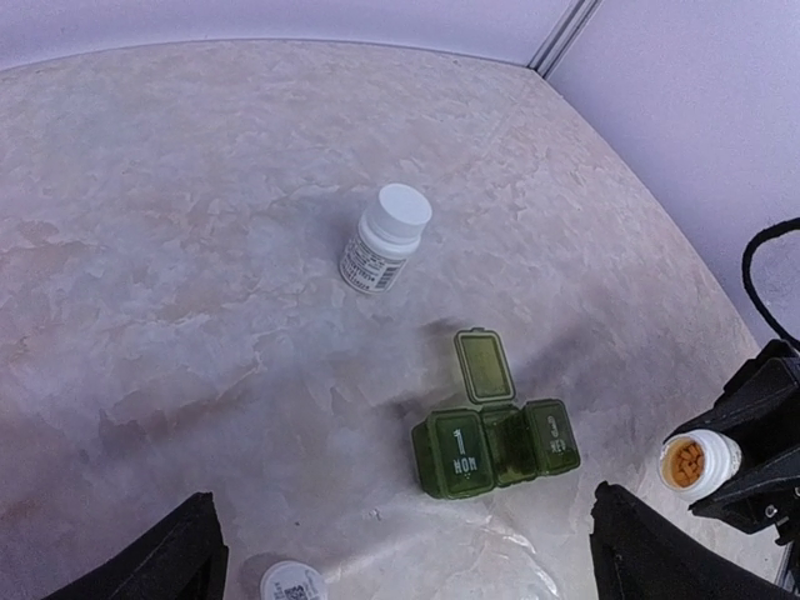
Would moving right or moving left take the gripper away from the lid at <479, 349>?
Left

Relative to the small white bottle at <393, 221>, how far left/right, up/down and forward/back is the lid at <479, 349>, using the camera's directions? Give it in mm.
Right: 45 millimetres, then down: 63 millimetres, then forward: 24 millimetres

